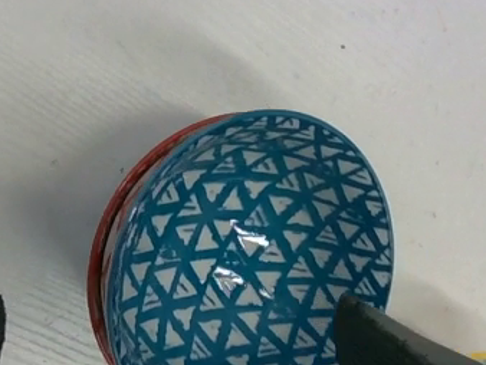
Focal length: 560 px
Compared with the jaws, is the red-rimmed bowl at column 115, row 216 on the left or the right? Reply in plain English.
The lateral correction needed for the red-rimmed bowl at column 115, row 216 is to the left.
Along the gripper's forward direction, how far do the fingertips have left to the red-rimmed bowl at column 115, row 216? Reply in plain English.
The remaining forward travel before the fingers are even with the red-rimmed bowl at column 115, row 216 is 4.2 centimeters.
